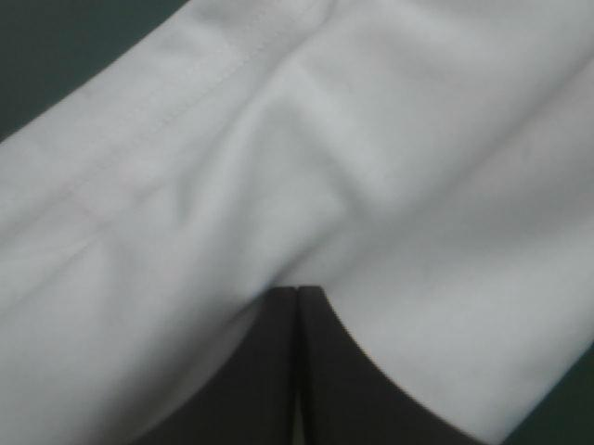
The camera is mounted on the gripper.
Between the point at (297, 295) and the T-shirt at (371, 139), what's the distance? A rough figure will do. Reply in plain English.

The point at (297, 295) and the T-shirt at (371, 139) are 5 cm apart.

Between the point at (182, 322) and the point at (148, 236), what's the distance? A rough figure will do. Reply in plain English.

The point at (182, 322) and the point at (148, 236) are 2 cm apart.

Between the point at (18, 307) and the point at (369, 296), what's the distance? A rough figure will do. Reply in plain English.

The point at (18, 307) and the point at (369, 296) are 9 cm apart.

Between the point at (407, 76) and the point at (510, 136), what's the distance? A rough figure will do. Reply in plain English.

The point at (407, 76) and the point at (510, 136) are 4 cm apart.

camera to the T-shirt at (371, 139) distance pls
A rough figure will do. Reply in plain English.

The z-distance from the camera to the T-shirt at (371, 139) is 13 cm.

